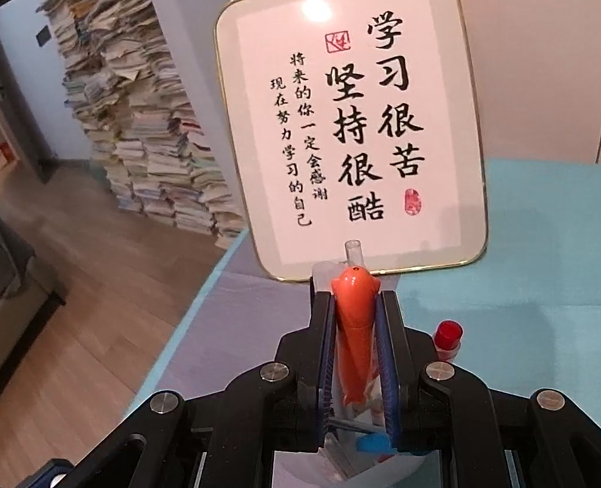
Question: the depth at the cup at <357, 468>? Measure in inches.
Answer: 4.7 inches

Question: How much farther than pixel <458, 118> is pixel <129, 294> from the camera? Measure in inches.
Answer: 37.4 inches

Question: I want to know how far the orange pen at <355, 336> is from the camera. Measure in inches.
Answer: 4.5 inches

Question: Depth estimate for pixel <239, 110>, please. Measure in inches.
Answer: 10.6 inches

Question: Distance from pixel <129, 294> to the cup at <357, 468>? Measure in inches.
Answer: 48.6 inches

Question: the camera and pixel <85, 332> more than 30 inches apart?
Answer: yes

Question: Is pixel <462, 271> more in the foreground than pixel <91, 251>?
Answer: yes

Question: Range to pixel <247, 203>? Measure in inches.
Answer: 11.6 inches

